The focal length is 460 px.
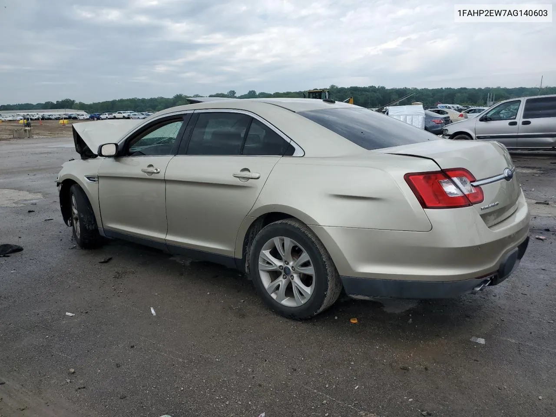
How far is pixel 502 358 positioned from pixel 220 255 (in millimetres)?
2203

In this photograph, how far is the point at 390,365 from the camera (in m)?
2.89

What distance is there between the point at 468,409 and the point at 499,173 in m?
1.62

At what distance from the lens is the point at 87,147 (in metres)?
5.44

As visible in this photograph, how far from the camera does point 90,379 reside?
283 centimetres

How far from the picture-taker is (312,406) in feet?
8.28

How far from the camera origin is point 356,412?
246 centimetres

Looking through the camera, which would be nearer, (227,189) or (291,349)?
(291,349)

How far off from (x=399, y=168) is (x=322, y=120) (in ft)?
3.15

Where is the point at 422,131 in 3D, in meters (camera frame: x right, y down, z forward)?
(1.32, -0.70, 4.22)

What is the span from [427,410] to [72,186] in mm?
4556

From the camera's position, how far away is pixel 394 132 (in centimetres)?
387

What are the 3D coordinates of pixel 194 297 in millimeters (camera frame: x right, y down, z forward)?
(-730, 780, 4043)

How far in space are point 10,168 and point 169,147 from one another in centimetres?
1189

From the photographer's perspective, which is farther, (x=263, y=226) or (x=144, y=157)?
(x=144, y=157)

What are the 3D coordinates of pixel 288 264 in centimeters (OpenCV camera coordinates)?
(8, 42, 344)

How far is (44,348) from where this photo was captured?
3.23m

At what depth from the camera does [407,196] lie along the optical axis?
2.85 m

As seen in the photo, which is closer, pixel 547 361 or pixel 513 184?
pixel 547 361

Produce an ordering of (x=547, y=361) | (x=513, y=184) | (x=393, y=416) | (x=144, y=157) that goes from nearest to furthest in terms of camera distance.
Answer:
(x=393, y=416)
(x=547, y=361)
(x=513, y=184)
(x=144, y=157)

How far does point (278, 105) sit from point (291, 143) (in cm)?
49

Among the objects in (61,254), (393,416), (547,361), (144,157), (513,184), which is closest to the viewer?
(393,416)

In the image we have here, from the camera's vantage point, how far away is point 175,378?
9.24 feet
